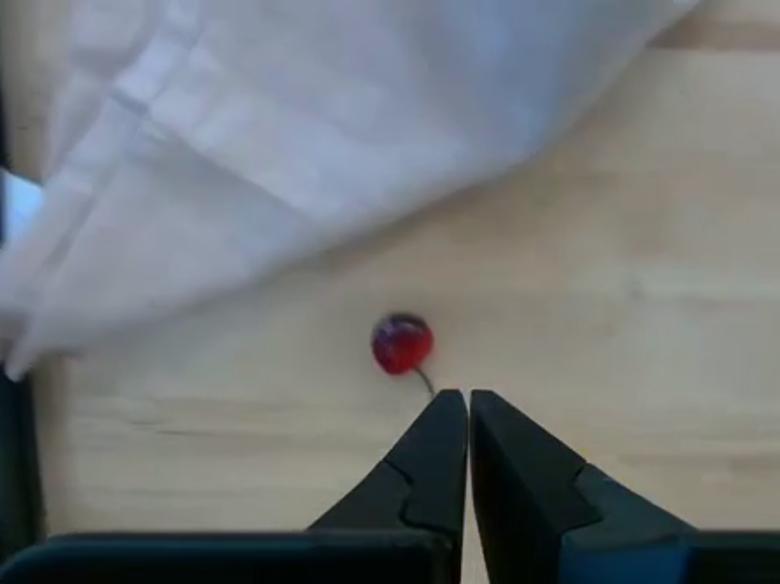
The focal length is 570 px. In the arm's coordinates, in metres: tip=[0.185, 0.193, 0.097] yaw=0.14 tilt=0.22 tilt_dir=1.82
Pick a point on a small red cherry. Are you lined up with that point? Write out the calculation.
Small red cherry: pixel (402, 342)
Going straight down, the gripper lands at: (459, 332)
Gap right in the picture ≈ -0.021 m
Gap up in the picture ≈ -0.001 m
Picture right, in the arm's axes = (cos(yaw), sin(yaw)) = (cos(0.14), sin(0.14)) = (0.990, 0.140)
Picture up, in the arm's axes = (-sin(yaw), cos(yaw)) = (-0.140, 0.990)
Move = gap right × picture right + gap up × picture up = -0.021 × (0.990, 0.140) + (-0.001) × (-0.140, 0.990) = (-0.021, -0.004) m
Target = tip + move = (0.185, 0.193) + (-0.021, -0.004) = (0.164, 0.189) m
Distance to move = √((-0.021)² + (-0.004)²) = 0.021 m
Lined up (within 0.02 m)? 0.021 ≥ 0.02, so no
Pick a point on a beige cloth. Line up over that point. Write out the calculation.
Beige cloth: pixel (263, 142)
Going straight down, the gripper lands at: (459, 332)
Gap right in the picture ≈ -0.068 m
Gap up in the picture ≈ 0.069 m
Picture right, in the arm's axes = (cos(yaw), sin(yaw)) = (cos(0.14), sin(0.14)) = (0.990, 0.140)
Picture up, in the arm's axes = (-sin(yaw), cos(yaw)) = (-0.140, 0.990)
Move = gap right × picture right + gap up × picture up = -0.068 × (0.990, 0.140) + 0.069 × (-0.140, 0.990) = (-0.077, 0.059) m
Target = tip + move = (0.185, 0.193) + (-0.077, 0.059) = (0.108, 0.252) m
Distance to move = √((-0.077)² + 0.059²) = 0.097 m
Lined up before moving (within 0.02 m)? 0.097 ≥ 0.02, so no
